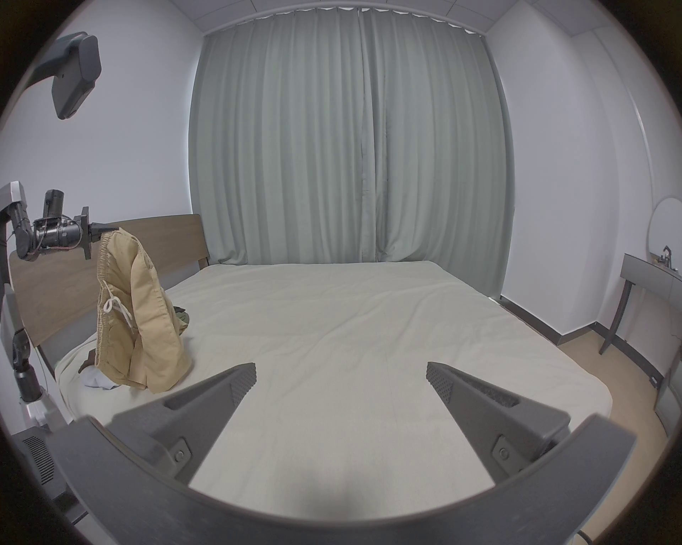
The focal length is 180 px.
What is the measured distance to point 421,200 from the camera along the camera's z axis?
50.65 inches

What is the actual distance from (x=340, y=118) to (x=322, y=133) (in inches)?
6.97

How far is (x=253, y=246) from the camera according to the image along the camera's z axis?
4.837 ft

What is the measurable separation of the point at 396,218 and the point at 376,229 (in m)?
0.181

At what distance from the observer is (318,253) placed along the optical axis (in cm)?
149.9

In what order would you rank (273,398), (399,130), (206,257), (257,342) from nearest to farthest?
(273,398) < (257,342) < (399,130) < (206,257)

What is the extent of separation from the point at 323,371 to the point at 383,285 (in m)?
0.657

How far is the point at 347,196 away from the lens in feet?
4.418

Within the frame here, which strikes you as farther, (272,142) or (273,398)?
(272,142)

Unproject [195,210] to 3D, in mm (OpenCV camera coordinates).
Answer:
(-1256, -542, 1305)

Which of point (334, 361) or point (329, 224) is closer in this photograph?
point (334, 361)

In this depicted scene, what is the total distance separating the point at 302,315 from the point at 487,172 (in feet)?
5.805

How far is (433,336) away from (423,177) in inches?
47.44

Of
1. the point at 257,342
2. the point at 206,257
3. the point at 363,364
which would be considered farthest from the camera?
the point at 206,257

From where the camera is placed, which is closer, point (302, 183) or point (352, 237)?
point (302, 183)

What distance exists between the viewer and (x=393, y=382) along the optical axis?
0.385 meters

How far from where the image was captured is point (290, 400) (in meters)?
0.352

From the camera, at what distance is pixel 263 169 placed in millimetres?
1253

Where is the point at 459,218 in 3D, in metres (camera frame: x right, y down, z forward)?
(0.987, -0.447, 1.325)

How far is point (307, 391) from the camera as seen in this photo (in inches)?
14.77

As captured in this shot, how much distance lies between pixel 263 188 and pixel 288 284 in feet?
2.764

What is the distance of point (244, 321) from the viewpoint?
65.9 centimetres

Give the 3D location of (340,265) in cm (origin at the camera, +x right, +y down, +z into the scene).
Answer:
(0.6, -5.5, 139.9)
